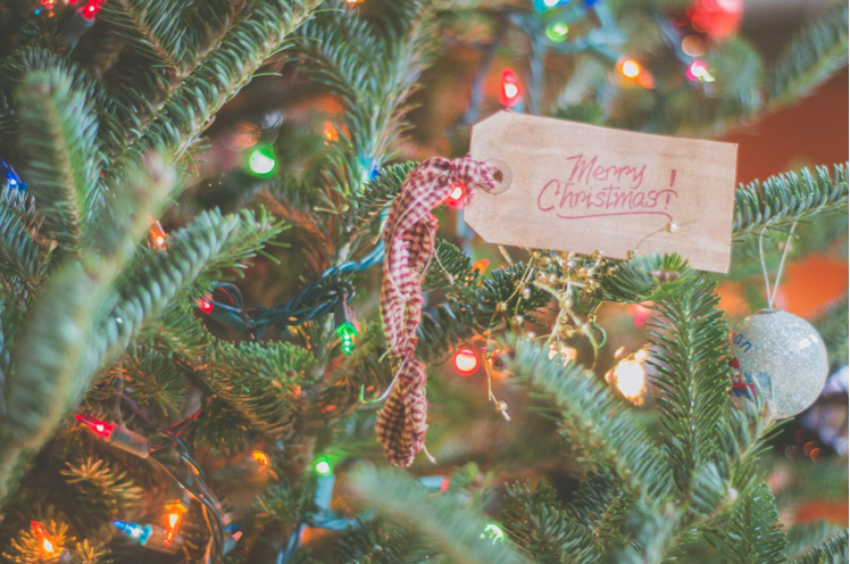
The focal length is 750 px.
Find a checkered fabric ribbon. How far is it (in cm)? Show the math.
Position in the image: (407, 293)
Opposite edges: (391, 462), (436, 157)
Size in pixels = √((436 - 391)² + (462 - 157)²) = 308 px
True size ≈ 13.6 cm
Distance from the camera = focal length · true size / size in pixels = 750 · 13.6 / 308 = 33.1 cm
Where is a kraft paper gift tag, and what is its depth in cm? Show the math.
Position in the image: (605, 191)
Opposite edges: (473, 157), (732, 207)
Size in pixels = √((732 - 473)² + (207 - 157)²) = 264 px
True size ≈ 12.2 cm
Distance from the camera = focal length · true size / size in pixels = 750 · 12.2 / 264 = 34.7 cm
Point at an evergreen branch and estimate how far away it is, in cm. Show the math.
Position in the image: (691, 375)
Opposite edges: (686, 491), (693, 278)
Size in pixels = √((693 - 686)² + (491 - 278)²) = 213 px
True size ≈ 9.3 cm
Distance from the camera = focal length · true size / size in pixels = 750 · 9.3 / 213 = 32.7 cm
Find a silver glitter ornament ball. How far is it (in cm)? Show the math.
Position in the image: (777, 361)
Opposite edges: (747, 317), (809, 405)
Size in pixels = √((809 - 747)² + (405 - 317)²) = 108 px
True size ≈ 5.4 cm
Distance from the camera = focal length · true size / size in pixels = 750 · 5.4 / 108 = 37.5 cm
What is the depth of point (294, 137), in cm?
50.3
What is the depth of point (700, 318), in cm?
34.0
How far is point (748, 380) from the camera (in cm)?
37.4
